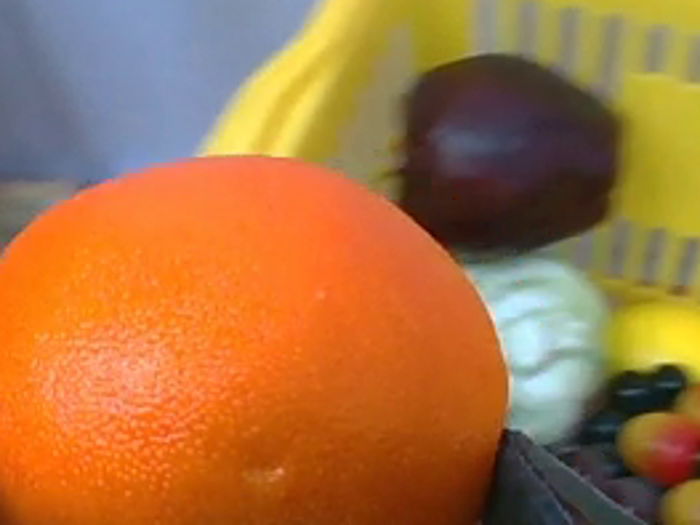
The spot at pixel (350,115) sits 35.6 centimetres from the camera.
The distance between the camera and the spot at pixel (142,11) comes out to 51.3 centimetres.
The real-world distance between the spot at pixel (302,459) and the spot at pixel (350,115) is approximately 25.0 centimetres.
Measured from the camera, the spot at pixel (451,374) is 12.9 centimetres away.
